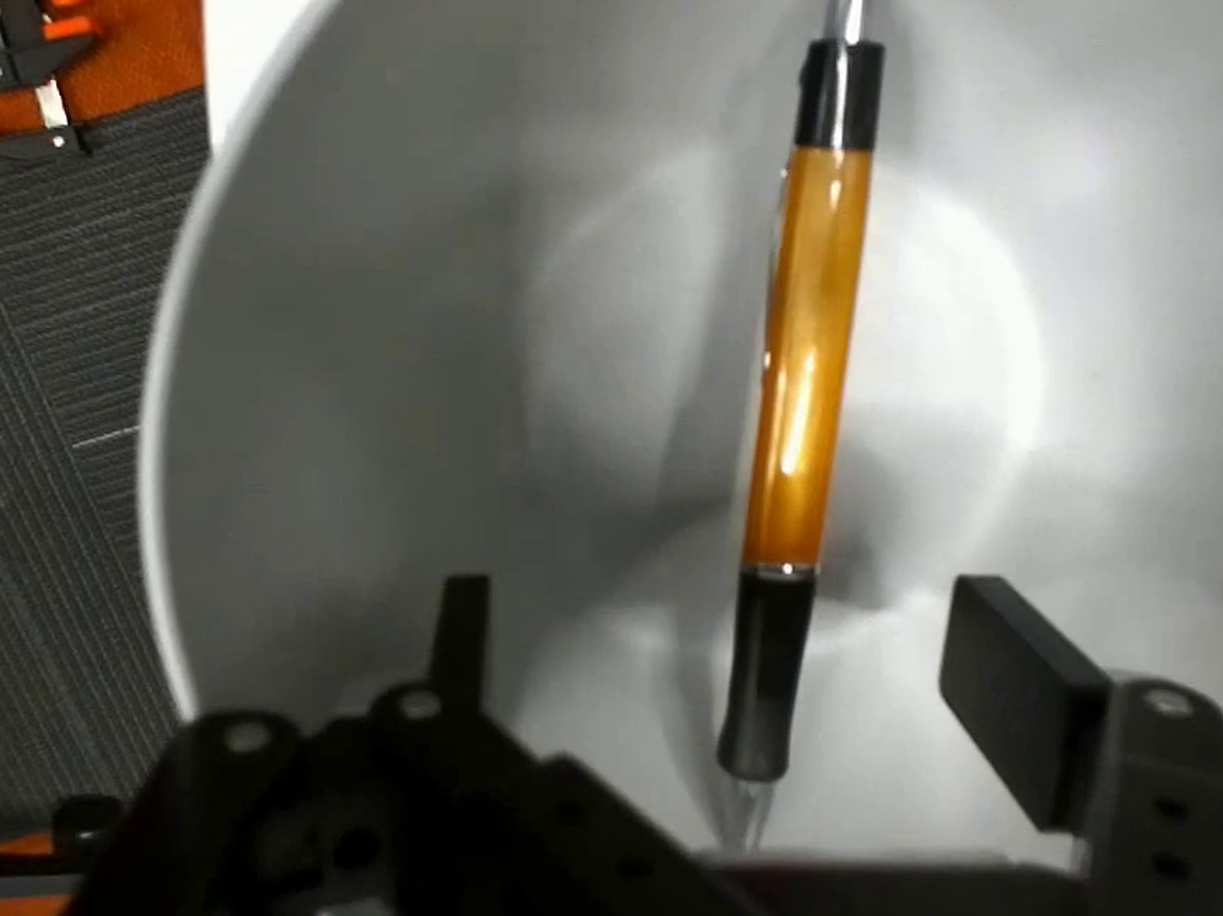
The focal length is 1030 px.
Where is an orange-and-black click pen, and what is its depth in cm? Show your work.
Position in the image: (842, 72)
Edges: (762, 384), (841, 395)
Span in the image = sqrt((841 - 762)**2 + (395 - 384)**2) = 80 px
True span ~ 1.2 cm
Distance = focal length * true span / span in the image = 1030 * 1.2 / 80 = 15.4 cm
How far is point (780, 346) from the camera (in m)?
0.157
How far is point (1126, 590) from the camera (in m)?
0.175
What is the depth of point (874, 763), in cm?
18.6
